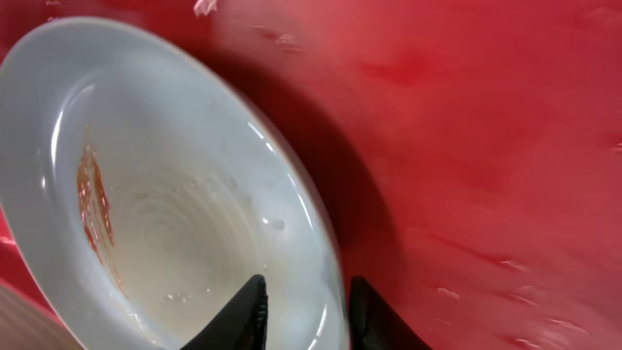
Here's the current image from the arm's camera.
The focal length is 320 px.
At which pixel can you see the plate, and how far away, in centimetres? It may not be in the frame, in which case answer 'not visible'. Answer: column 175, row 194, 12.5 cm
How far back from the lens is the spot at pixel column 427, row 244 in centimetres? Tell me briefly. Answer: Somewhere near 9.6 cm.
